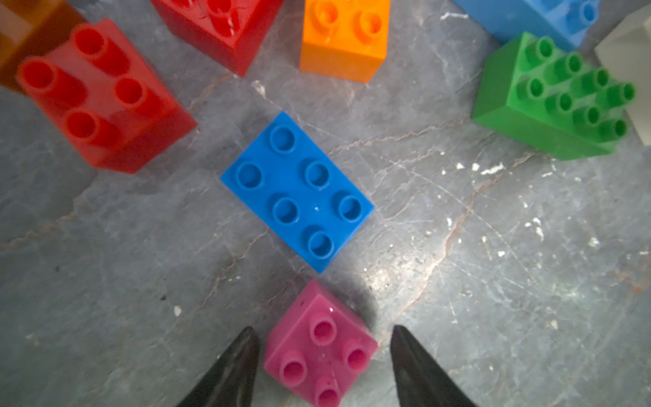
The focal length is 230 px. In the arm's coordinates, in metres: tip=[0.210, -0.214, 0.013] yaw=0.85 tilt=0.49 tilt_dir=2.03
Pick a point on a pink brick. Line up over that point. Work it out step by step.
Pink brick: at (319, 355)
Spot straight below the gripper: (322, 334)
Error right in the picture ≈ -0.004 m
Error up in the picture ≈ 0.000 m
Picture right, in the arm's axes = (cos(yaw), sin(yaw)) = (cos(0.85), sin(0.85)) = (0.660, 0.751)
Picture up, in the arm's axes = (-sin(yaw), cos(yaw)) = (-0.751, 0.660)
Move = error right × picture right + error up × picture up = -0.004 × (0.660, 0.751) + 0.000 × (-0.751, 0.660) = (-0.003, -0.003) m
Target = tip + move = (0.210, -0.214) + (-0.003, -0.003) = (0.207, -0.217) m
Length of the move = √((-0.003)² + (-0.003)²) = 0.004 m
Already lined up (within 0.02 m)? 0.004 < 0.02, so yes
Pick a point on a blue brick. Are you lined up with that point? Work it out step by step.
Blue brick: at (298, 192)
Spot straight below the gripper: (322, 334)
Error right in the picture ≈ -0.011 m
Error up in the picture ≈ 0.055 m
Picture right, in the arm's axes = (cos(yaw), sin(yaw)) = (cos(0.85), sin(0.85)) = (0.660, 0.751)
Picture up, in the arm's axes = (-sin(yaw), cos(yaw)) = (-0.751, 0.660)
Move = error right × picture right + error up × picture up = -0.011 × (0.660, 0.751) + 0.055 × (-0.751, 0.660) = (-0.049, 0.028) m
Target = tip + move = (0.210, -0.214) + (-0.049, 0.028) = (0.161, -0.186) m
Length of the move = √((-0.049)² + 0.028²) = 0.056 m
Lined up (within 0.02 m)? 0.056 ≥ 0.02, so no
